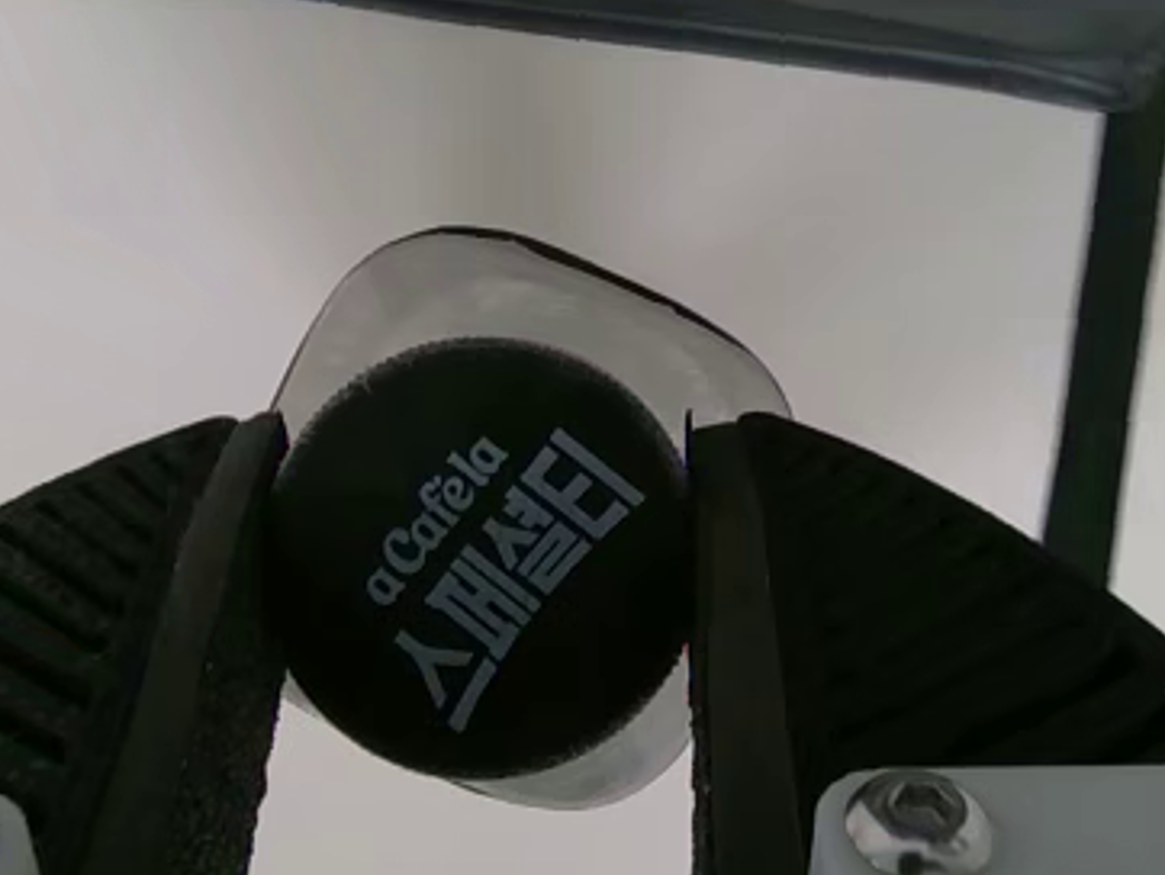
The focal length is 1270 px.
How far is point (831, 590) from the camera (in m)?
0.09
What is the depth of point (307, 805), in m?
0.31
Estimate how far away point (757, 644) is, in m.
0.09
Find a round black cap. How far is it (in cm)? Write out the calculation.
Position in the image: (474, 571)
Edges: (477, 342), (477, 776)
Apparent size = 776 - 342 = 434 px
Physical size ≈ 3.7 cm
Distance = focal length * physical size / apparent size = 1270 * 3.7 / 434 = 10.8 cm
